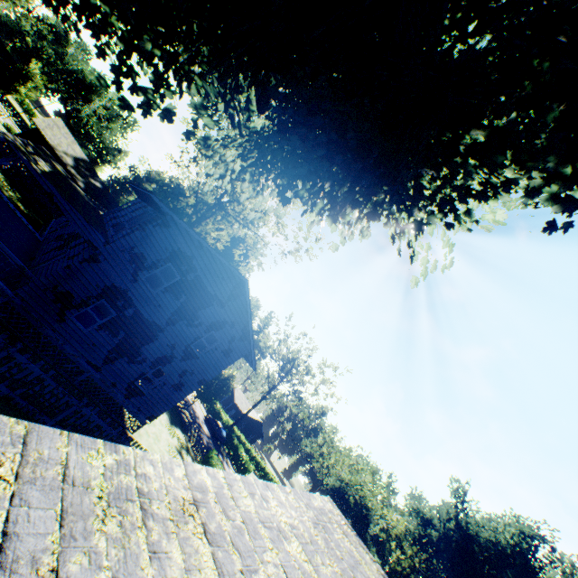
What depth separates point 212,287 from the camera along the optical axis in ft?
54.9

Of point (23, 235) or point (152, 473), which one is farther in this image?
point (23, 235)

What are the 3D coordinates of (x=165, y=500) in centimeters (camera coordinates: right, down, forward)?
(-128, 220, 301)

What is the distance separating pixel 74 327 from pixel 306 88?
47.8 feet

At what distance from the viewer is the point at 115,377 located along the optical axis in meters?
15.4

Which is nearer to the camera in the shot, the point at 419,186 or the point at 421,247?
the point at 419,186

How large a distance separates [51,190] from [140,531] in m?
13.6

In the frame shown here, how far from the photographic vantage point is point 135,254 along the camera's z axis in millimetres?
13969

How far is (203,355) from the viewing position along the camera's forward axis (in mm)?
17922

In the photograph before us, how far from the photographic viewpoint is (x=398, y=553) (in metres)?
61.9

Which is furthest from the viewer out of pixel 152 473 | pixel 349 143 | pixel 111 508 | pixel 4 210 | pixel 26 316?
pixel 4 210

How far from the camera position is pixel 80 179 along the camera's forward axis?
32.7m

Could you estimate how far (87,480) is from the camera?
8.41 ft

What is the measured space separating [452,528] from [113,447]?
242 feet

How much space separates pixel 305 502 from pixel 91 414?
33.4 feet

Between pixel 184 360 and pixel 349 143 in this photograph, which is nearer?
pixel 349 143

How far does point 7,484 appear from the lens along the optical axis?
209 centimetres

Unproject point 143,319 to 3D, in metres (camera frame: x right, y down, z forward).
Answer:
(-7.67, 1.59, 15.20)

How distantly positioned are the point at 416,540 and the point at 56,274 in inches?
2771

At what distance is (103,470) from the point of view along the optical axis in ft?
9.09

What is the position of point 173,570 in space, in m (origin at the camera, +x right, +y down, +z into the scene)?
(-0.97, 2.38, 2.44)

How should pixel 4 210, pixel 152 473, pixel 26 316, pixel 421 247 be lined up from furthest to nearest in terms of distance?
pixel 4 210 > pixel 26 316 > pixel 421 247 > pixel 152 473

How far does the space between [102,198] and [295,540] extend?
42204mm
